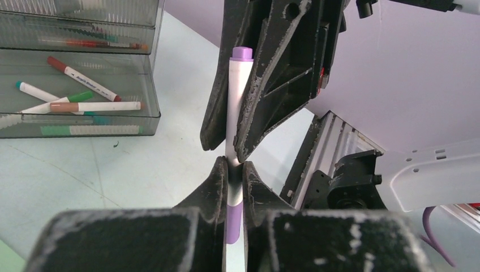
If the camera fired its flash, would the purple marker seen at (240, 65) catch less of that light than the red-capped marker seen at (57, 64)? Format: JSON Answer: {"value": "no"}
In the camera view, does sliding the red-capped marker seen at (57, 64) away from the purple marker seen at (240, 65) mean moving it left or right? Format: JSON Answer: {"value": "left"}
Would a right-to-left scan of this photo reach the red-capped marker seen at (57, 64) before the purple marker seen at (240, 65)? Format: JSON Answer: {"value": "no"}
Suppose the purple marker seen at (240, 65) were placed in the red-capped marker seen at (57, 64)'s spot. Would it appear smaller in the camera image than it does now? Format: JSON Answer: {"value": "yes"}
